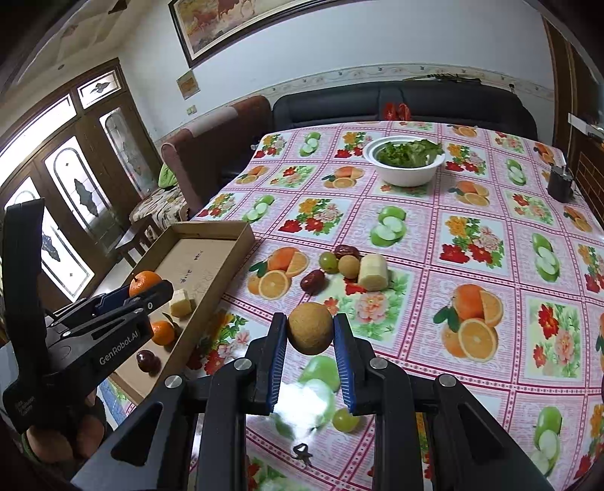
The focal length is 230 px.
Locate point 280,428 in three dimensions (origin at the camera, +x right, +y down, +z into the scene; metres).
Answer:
(-0.025, 0.150, 0.168)

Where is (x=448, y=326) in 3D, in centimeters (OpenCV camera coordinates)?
(14.0, 6.6, 19.5)

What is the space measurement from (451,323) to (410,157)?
28.7 cm

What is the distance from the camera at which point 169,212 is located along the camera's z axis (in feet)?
5.381

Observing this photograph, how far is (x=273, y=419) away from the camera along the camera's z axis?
17.6cm

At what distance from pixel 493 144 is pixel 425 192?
273 mm

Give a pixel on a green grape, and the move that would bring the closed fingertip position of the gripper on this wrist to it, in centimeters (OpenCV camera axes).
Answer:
(328,261), offset (2.4, -3.4, 15.0)

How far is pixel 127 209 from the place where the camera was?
94.63 inches

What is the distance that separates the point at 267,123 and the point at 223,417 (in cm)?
202.6

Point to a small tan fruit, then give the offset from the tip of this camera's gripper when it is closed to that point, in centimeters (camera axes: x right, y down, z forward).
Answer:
(348, 266), offset (4.5, -2.9, 13.2)

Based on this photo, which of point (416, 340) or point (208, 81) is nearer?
point (416, 340)

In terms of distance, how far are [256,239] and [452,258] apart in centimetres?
29.4

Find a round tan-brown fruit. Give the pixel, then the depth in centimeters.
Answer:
(310, 328), 10.7 centimeters

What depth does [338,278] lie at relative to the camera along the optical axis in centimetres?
27.7

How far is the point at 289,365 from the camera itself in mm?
214

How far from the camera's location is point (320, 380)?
0.196 m

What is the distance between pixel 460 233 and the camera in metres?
0.269

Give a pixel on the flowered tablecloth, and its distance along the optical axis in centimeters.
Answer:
[472,234], 26.1 centimeters

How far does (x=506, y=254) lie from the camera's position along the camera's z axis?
22.2 cm

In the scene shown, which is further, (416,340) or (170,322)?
(170,322)

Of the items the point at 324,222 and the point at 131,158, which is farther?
the point at 131,158
